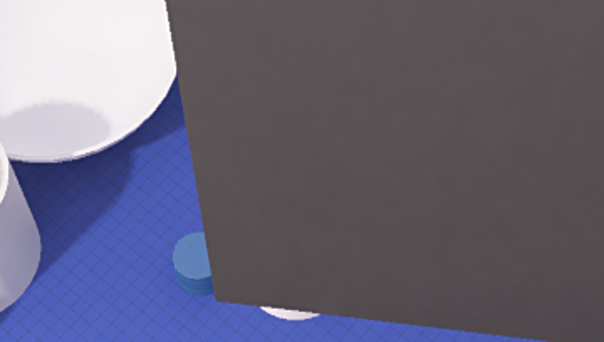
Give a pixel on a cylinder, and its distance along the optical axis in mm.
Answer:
(193, 265), 705 mm

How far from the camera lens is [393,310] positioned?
562 mm

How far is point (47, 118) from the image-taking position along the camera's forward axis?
78.3 cm

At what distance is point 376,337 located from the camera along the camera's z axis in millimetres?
708

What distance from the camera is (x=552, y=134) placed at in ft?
1.365
